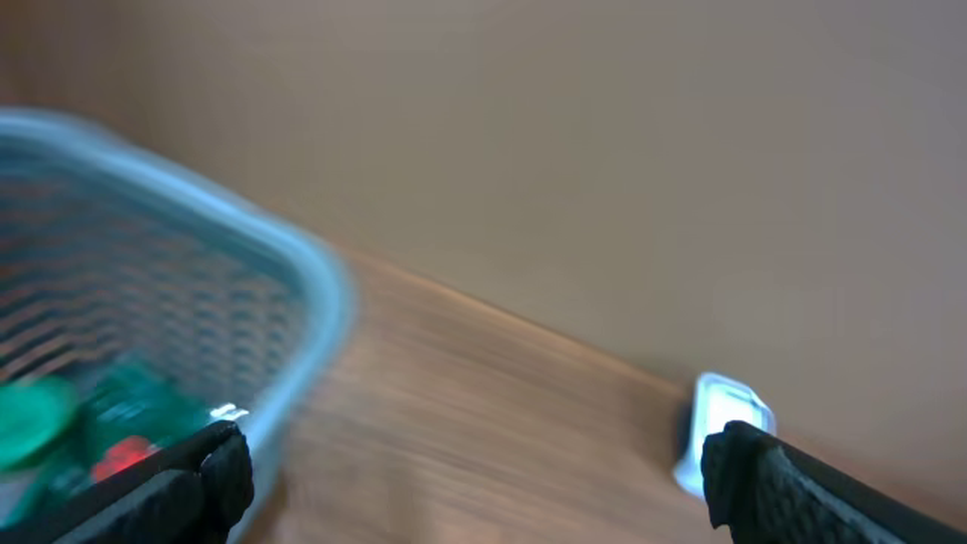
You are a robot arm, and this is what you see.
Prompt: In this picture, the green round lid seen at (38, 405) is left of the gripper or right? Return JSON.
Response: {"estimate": "left"}

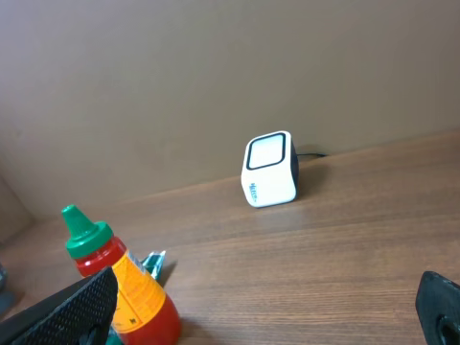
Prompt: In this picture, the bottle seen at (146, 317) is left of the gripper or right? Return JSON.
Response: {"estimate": "left"}

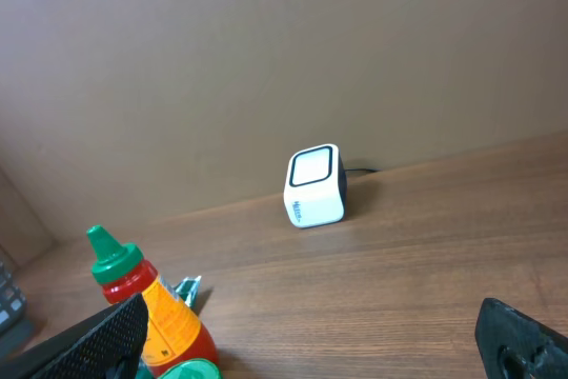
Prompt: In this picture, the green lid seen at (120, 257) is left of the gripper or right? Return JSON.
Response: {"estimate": "left"}

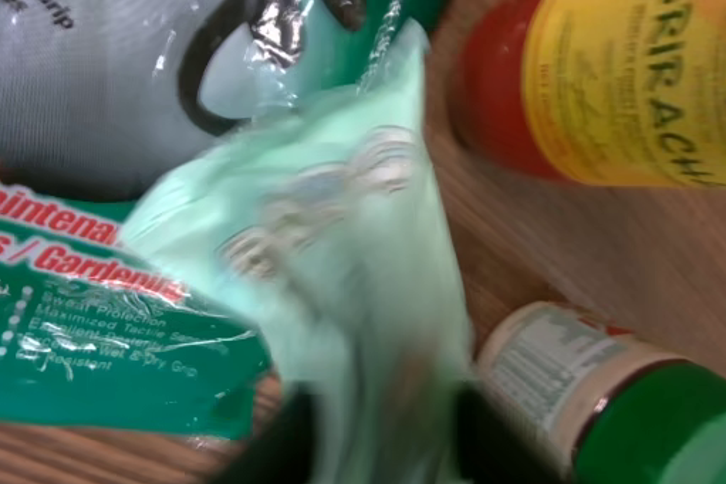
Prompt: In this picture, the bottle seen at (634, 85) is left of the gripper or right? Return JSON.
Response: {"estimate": "right"}

